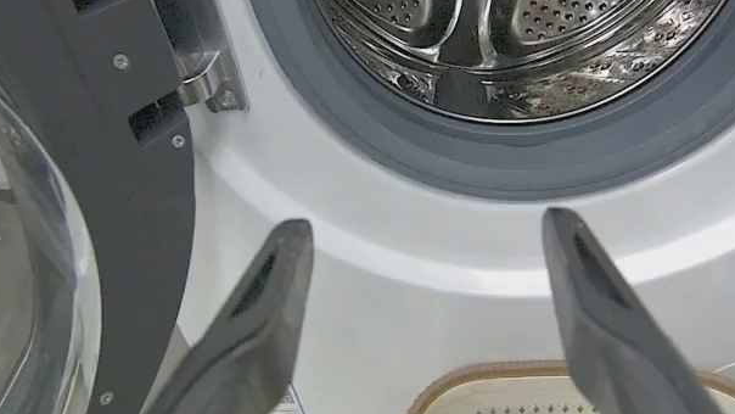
is pixel 130,169 more distant from the lens than pixel 398,289
(Y/N) N
Find the depth of pixel 185,34. Reply in plain English. Pixel 185,34 lies at roughly 368 mm from the camera.
Q: distance between pixel 150,144 and pixel 398,289? Reply in plain English. The straight-line distance between pixel 150,144 and pixel 398,289 is 218 mm.
